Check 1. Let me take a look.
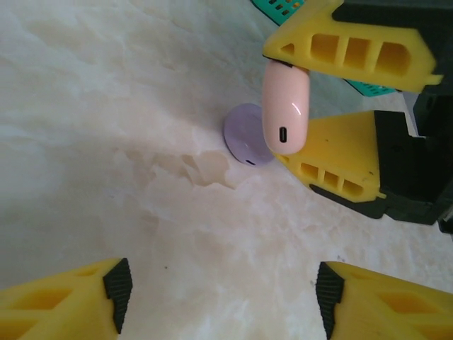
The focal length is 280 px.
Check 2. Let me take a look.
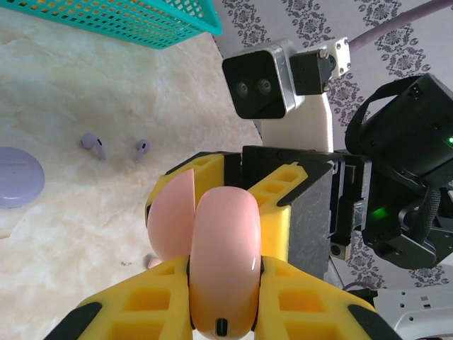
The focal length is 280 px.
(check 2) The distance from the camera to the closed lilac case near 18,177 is 21.2cm.
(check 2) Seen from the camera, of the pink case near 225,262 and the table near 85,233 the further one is the table.
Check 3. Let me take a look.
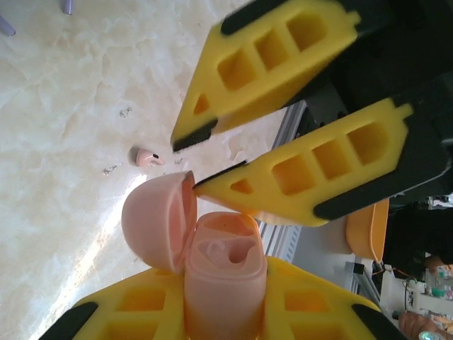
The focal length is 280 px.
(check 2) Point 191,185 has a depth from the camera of 11.5cm.
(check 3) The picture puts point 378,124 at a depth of 7.8cm.
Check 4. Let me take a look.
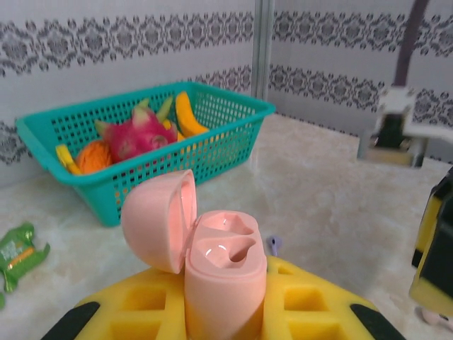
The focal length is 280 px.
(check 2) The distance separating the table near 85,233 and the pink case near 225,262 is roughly 23.0cm.
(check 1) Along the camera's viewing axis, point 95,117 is 14.9cm out.
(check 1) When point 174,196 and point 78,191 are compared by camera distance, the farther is point 174,196.
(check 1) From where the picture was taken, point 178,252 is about 15.5cm away.
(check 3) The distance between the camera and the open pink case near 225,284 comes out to 6.3cm.
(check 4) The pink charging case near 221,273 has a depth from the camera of 6.5cm.
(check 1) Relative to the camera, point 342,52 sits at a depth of 9.7cm.
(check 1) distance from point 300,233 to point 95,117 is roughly 17.6cm
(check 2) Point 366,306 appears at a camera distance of 6.6cm.
